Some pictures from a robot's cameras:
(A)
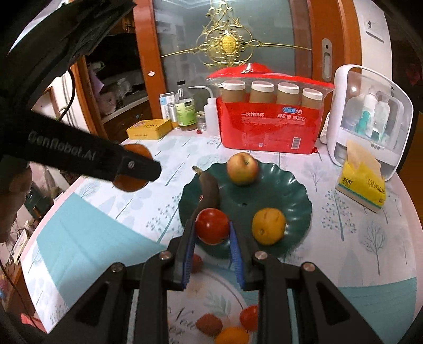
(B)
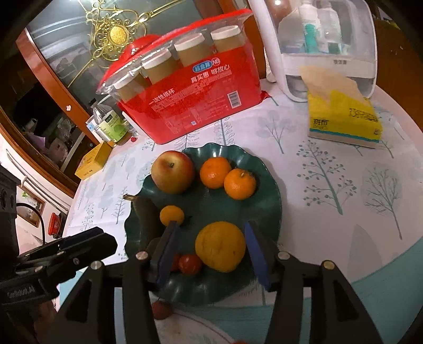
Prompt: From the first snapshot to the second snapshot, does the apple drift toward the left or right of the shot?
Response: Left

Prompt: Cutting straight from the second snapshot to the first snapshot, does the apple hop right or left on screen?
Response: Right

